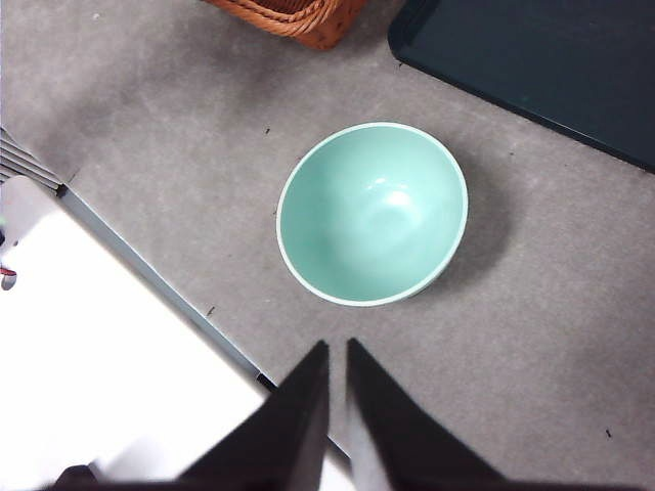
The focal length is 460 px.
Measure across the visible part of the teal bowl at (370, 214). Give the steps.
True size ≈ 12.4 cm
Edges: (276, 214), (467, 214)
Size in pixels = 467 - 276 = 191 px
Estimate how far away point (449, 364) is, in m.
0.29
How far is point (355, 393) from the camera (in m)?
0.10
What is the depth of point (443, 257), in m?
0.27
